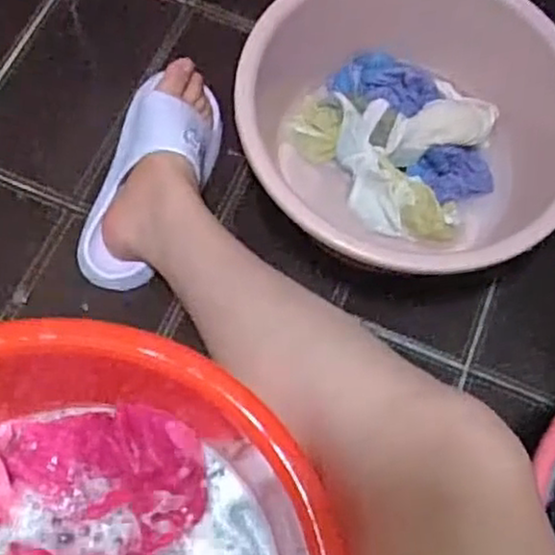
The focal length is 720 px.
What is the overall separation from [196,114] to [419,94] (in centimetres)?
26.3

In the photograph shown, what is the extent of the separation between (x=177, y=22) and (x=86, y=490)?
23.58 inches

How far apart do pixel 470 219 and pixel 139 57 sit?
0.44 m

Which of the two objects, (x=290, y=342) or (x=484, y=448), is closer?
(x=484, y=448)

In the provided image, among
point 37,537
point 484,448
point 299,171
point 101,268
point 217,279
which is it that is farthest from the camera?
point 299,171

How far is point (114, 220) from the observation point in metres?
0.74

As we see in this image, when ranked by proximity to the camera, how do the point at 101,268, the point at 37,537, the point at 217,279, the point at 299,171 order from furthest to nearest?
the point at 299,171, the point at 101,268, the point at 217,279, the point at 37,537

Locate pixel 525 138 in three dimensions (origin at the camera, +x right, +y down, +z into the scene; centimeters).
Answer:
(27.2, -15.3, 78.5)

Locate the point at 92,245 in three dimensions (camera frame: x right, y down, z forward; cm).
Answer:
(-19.0, -3.3, 75.3)

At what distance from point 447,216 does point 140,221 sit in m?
0.33

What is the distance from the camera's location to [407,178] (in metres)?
0.78

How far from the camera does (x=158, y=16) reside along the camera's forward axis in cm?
90.4

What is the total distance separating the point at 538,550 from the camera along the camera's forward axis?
40.0cm

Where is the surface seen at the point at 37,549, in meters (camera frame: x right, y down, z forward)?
(-0.170, 0.193, 0.520)

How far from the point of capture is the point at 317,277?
791 millimetres

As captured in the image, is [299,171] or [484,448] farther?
[299,171]

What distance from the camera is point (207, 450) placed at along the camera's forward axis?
54.6cm

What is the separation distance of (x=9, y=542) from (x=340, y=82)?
58.5 cm

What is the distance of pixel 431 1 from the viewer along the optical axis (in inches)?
31.43

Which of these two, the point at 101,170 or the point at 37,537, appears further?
the point at 101,170

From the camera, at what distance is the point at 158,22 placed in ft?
2.96

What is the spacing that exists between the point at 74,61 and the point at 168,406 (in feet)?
1.68

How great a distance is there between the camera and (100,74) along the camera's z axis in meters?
0.89
